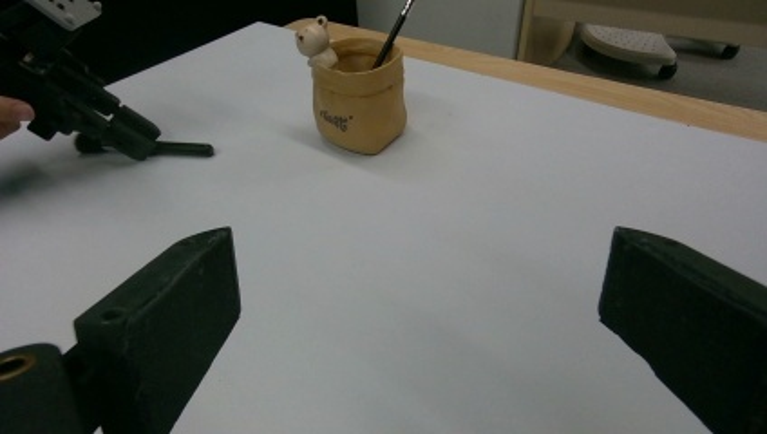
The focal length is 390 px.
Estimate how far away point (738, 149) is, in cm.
31.5
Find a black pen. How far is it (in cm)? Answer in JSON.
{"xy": [384, 53], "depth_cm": 32.8}
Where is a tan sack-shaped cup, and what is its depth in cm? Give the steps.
Position in the image: (360, 114)
Edge pixels: (359, 38), (359, 152)
Apparent size = 152 − 38 = 114 px
Physical size ≈ 10.2 cm
Distance from the camera = focal length × physical size / apparent size = 390 × 10.2 / 114 = 34.9 cm
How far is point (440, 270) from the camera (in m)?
0.254
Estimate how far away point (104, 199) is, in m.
0.337
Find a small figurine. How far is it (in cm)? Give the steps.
Position in the image: (312, 37)
Edge pixels: (299, 48), (327, 41)
Apparent size = √((327 − 299)² + (48 − 41)²) = 29 px
Physical size ≈ 2.3 cm
Distance from the camera = focal length × physical size / apparent size = 390 × 2.3 / 29 = 30.9 cm
